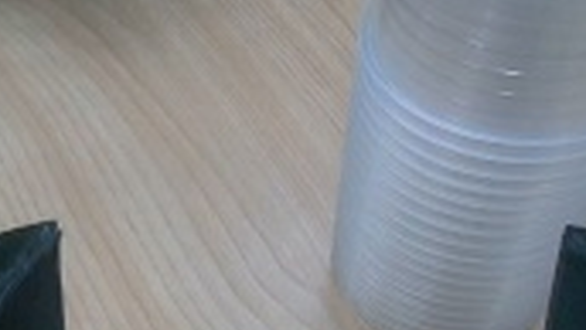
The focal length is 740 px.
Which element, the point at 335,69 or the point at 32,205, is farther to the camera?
the point at 335,69

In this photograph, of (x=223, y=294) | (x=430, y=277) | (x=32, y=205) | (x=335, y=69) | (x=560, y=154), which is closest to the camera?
(x=560, y=154)

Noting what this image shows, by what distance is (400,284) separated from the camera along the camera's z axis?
8.14 inches

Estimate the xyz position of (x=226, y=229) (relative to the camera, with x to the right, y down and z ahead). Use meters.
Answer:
(-0.024, 0.023, 0.259)

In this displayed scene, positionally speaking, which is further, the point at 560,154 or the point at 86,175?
the point at 86,175

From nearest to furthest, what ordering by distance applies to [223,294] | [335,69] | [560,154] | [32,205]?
1. [560,154]
2. [223,294]
3. [32,205]
4. [335,69]

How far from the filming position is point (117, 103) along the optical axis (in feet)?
0.991

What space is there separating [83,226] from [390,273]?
0.370 feet

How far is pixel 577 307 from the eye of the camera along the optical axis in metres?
0.094

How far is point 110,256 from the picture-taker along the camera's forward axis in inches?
9.76

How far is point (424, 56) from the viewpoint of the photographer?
0.542 feet

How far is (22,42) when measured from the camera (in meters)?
0.328

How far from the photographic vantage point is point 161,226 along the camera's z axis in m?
0.258

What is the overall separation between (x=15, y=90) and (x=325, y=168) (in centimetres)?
13.5

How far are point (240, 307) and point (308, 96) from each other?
0.348 feet

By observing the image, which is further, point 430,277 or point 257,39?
point 257,39

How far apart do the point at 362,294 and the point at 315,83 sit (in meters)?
0.116

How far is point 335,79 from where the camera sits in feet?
1.043

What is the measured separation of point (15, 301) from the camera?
0.081 m

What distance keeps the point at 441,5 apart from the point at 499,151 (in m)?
0.034

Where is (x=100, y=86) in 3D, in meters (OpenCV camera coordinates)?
(-0.081, -0.032, 0.309)

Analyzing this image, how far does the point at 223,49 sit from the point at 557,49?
0.653 feet

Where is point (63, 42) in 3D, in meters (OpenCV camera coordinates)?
(-0.103, -0.054, 0.329)
